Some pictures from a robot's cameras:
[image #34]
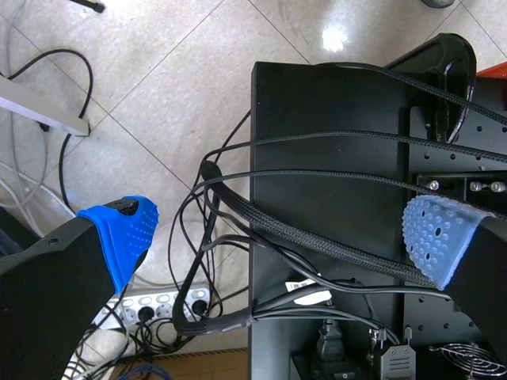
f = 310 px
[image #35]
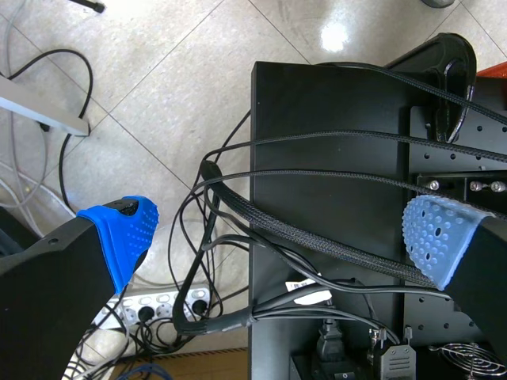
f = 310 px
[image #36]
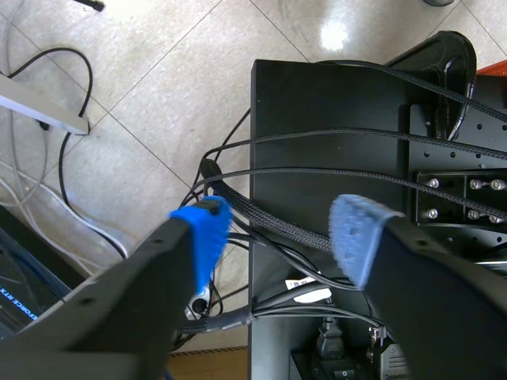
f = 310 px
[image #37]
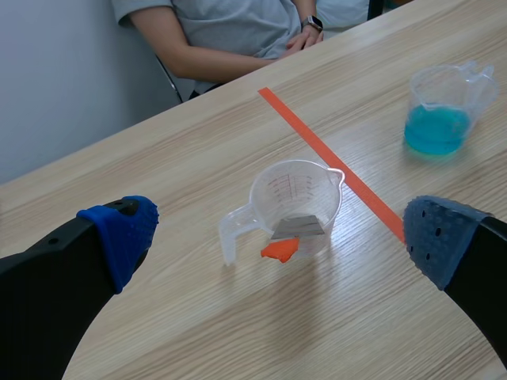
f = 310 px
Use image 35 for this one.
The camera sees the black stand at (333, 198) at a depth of 32 centimeters.
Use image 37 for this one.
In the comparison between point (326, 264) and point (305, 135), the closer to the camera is point (326, 264).
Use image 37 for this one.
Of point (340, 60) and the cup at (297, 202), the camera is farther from point (340, 60).
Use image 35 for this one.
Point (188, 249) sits 79 centimeters from the camera.
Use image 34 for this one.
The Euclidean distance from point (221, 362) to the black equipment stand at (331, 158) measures 66 centimeters.
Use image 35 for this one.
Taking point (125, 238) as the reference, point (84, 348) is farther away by 66 centimeters.
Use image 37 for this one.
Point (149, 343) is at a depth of 34 centimeters.
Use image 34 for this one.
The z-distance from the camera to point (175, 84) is 76 centimeters.
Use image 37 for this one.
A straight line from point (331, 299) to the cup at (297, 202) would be 12 centimeters long.
